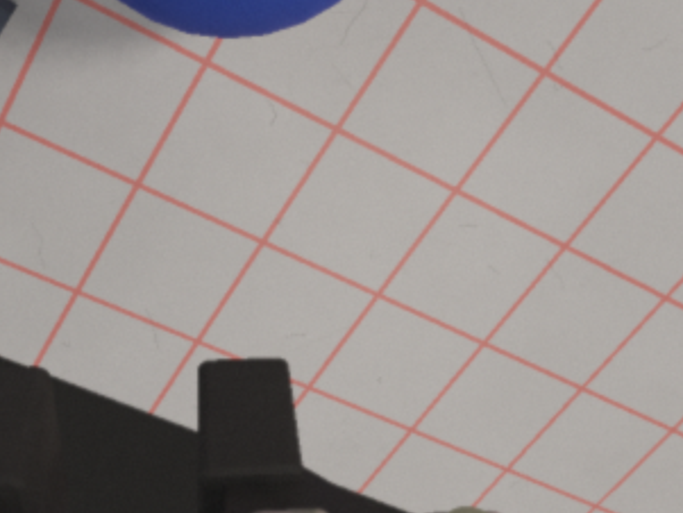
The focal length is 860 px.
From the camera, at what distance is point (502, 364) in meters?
0.26

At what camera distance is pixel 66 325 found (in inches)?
9.20

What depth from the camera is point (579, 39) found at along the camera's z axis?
0.21 m

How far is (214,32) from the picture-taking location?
147mm

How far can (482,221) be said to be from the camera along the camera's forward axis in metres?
0.24

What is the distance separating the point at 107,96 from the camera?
0.658 ft

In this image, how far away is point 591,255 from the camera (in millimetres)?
248

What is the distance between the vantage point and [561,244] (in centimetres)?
24.4
